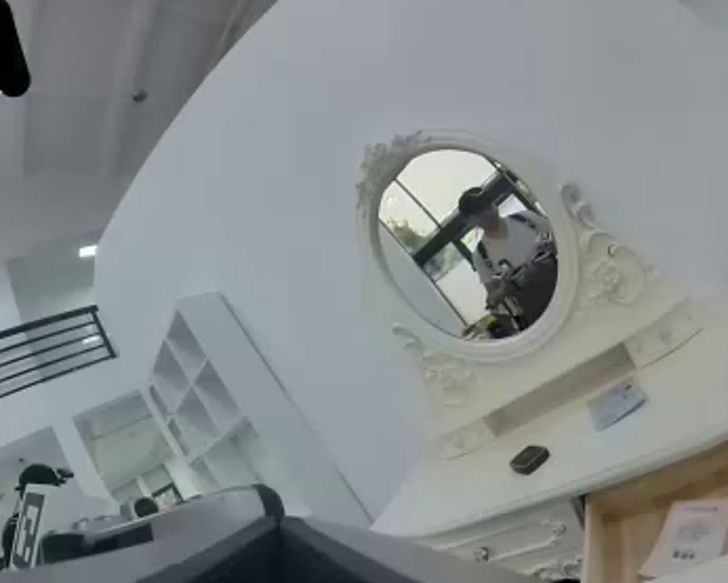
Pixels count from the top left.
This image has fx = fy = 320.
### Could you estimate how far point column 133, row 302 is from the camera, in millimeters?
2094 millimeters

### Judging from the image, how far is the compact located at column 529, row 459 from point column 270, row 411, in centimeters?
104.5 centimeters

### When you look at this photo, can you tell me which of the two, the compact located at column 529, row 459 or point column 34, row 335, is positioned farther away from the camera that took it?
point column 34, row 335

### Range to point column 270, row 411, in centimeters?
127.4 centimeters

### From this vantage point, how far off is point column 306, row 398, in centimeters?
130.6 centimeters

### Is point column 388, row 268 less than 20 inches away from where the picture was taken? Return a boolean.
false

